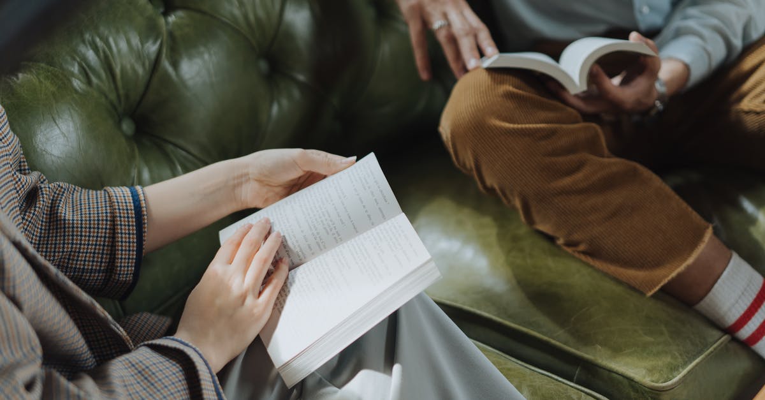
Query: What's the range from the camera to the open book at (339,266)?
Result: From where the picture was taken, the open book at (339,266) is about 88.8 centimeters away.
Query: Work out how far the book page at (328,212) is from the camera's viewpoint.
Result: Seen from the camera, the book page at (328,212) lies at a depth of 92.1 centimeters.
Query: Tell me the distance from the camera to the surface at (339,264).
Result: The distance between the camera and the surface at (339,264) comes out to 89.0 centimeters.
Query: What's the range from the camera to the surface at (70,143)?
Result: The camera depth at the surface at (70,143) is 101.3 centimeters.
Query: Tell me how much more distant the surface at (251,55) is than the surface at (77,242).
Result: The extra depth of the surface at (251,55) over the surface at (77,242) is 30.0 centimeters.
